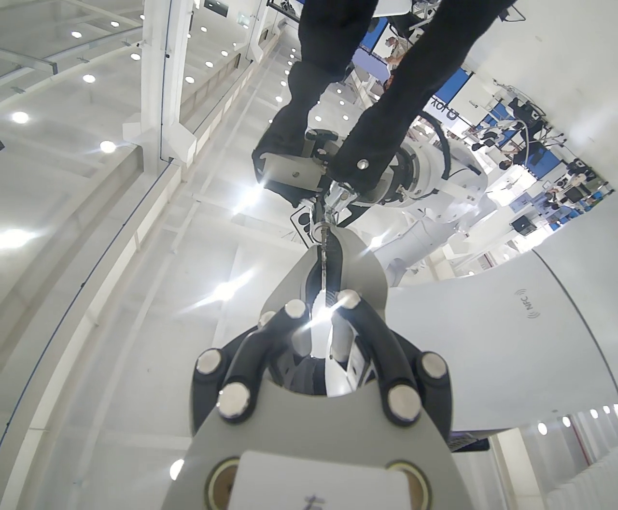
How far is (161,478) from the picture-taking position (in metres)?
2.032

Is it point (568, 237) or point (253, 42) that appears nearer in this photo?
point (568, 237)

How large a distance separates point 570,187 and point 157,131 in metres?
5.629

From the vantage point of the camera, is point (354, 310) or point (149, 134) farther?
point (149, 134)

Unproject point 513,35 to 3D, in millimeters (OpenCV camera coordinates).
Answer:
(1402, -1472, 1494)

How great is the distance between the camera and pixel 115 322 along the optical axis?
100.54 inches

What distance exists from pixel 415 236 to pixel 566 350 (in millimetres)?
326

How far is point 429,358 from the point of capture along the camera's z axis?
0.231ft

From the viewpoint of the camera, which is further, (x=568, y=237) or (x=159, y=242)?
(x=159, y=242)

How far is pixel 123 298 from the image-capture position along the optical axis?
272.1 centimetres

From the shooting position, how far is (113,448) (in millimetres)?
1987

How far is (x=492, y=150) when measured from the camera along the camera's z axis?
274.4 centimetres

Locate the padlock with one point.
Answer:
(333, 201)

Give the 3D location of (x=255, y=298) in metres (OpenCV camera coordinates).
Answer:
(-0.882, 0.842, 3.478)

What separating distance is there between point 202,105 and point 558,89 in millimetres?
5558

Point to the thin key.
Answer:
[324,236]

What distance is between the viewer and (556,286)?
0.240 m

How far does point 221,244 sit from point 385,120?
12.605 feet

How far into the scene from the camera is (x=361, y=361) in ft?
0.251
